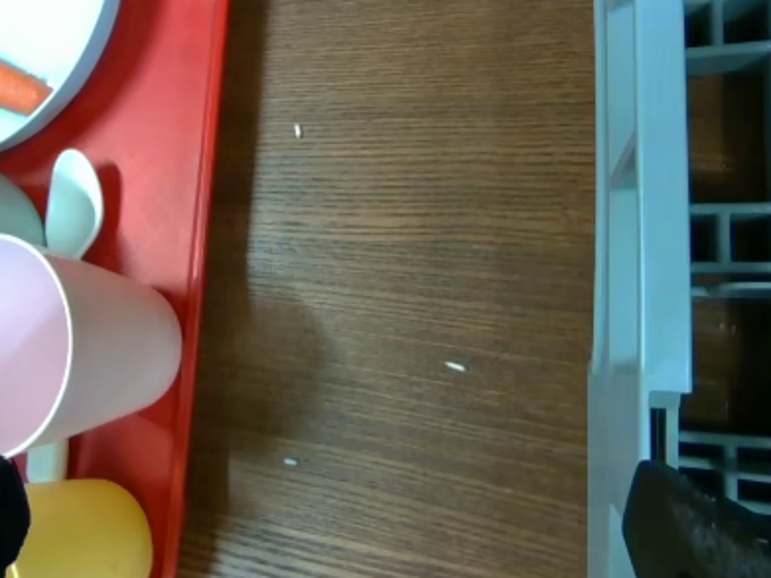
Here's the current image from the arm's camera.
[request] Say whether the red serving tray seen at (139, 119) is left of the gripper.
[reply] Yes
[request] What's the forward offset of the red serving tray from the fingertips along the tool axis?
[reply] ~23.3cm
